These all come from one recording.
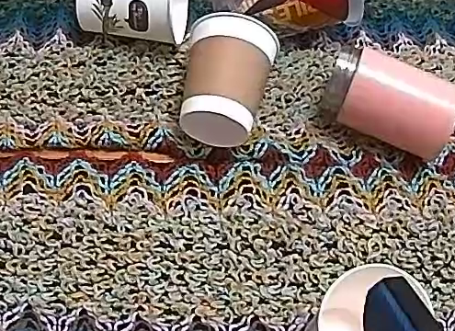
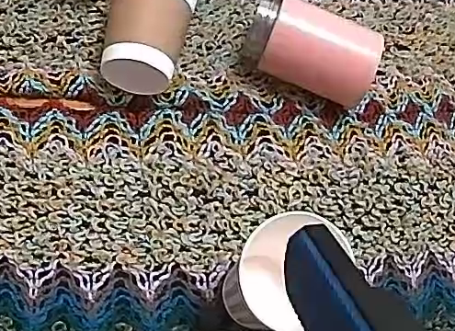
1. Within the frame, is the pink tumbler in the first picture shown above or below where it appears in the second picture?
below
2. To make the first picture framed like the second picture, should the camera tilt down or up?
down
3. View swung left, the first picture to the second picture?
no
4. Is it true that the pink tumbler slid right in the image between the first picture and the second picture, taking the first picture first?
no
